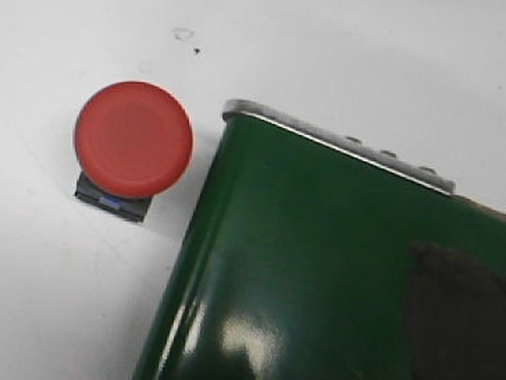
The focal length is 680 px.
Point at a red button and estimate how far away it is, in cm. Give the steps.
Pixel: (132, 139)
Edges: (74, 139), (192, 139)
Size in pixels = 192 - 74 = 118 px
Real size ≈ 3.8 cm
Depth = focal length · real size / size in pixels = 680 · 3.8 / 118 = 21.9 cm
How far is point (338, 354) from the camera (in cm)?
21.8
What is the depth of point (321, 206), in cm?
22.7
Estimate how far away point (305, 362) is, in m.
0.216
